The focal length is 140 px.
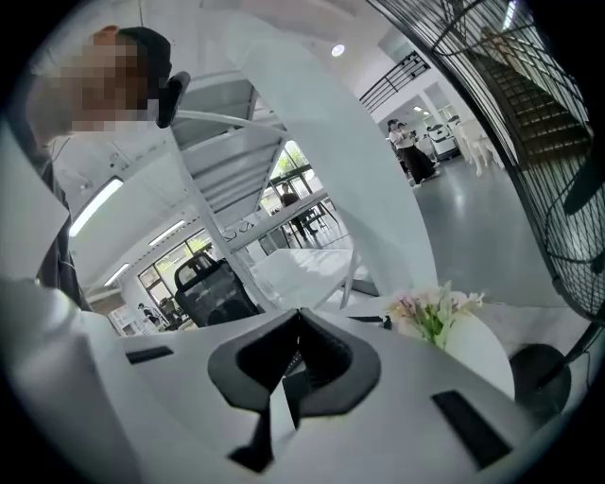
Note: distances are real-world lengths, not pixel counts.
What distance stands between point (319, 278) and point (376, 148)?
682 mm

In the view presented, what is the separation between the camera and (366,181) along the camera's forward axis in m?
0.416

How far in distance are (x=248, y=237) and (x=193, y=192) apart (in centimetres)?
25.0

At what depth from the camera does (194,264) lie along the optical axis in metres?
0.882

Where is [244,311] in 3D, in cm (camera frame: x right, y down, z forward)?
(-42.5, 51.8, 92.2)

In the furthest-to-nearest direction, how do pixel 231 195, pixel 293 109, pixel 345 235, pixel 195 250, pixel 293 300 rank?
pixel 195 250 → pixel 345 235 → pixel 231 195 → pixel 293 300 → pixel 293 109

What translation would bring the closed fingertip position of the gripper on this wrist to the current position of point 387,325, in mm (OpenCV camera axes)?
(198, 143, 163)

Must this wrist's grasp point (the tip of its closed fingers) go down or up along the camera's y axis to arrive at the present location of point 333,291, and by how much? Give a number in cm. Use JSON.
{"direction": "down", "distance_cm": 19.1}

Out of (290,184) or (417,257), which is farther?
(290,184)

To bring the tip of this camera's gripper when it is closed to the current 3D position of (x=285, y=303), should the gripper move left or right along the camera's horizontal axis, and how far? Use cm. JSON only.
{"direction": "left", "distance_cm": 9.3}

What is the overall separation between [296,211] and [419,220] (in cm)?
52.1

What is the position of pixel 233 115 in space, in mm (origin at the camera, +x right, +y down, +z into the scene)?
(-514, -906, 784)

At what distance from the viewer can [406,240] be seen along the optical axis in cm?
46.4

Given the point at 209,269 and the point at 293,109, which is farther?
the point at 209,269

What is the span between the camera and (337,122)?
1.211 feet

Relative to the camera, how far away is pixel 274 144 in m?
0.810

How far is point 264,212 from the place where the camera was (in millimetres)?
4562

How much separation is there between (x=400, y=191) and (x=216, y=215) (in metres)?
1.529

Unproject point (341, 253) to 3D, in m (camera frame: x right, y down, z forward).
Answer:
(0.258, 0.096, 0.941)

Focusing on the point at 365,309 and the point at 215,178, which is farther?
the point at 215,178

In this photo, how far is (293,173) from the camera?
4686 millimetres

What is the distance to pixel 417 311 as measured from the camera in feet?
0.687

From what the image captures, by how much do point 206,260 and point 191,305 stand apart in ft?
1.166

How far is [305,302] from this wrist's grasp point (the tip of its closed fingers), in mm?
599

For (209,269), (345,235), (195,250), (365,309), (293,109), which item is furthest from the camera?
(195,250)

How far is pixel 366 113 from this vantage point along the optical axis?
41.0 centimetres

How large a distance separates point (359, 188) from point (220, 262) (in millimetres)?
991
